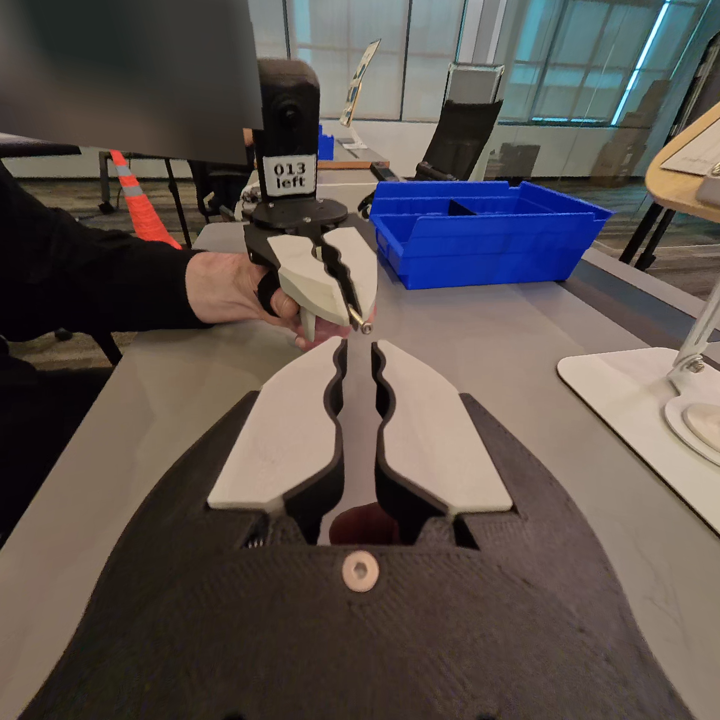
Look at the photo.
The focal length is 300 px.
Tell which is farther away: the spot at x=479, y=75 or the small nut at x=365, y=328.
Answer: The spot at x=479, y=75
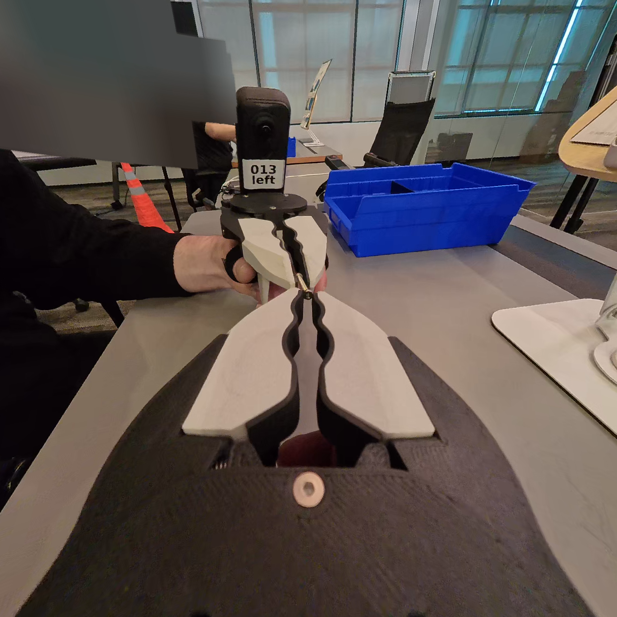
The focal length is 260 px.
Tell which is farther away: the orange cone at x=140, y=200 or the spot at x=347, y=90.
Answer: The spot at x=347, y=90
